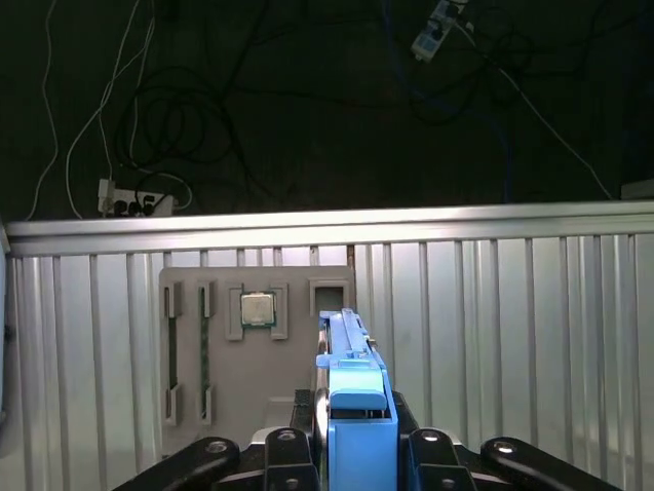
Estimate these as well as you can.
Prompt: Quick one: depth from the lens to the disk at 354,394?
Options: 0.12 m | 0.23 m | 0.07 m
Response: 0.12 m

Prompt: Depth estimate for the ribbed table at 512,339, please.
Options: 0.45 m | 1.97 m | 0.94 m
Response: 0.45 m

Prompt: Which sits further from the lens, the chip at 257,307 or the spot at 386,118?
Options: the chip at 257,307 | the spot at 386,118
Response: the spot at 386,118

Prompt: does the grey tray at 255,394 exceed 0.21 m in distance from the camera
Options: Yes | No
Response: Yes

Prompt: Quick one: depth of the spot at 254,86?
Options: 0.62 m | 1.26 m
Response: 1.26 m

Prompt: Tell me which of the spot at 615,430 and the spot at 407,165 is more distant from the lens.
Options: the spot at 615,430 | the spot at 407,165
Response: the spot at 407,165

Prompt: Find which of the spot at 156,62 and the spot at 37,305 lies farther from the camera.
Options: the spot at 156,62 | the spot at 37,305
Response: the spot at 156,62

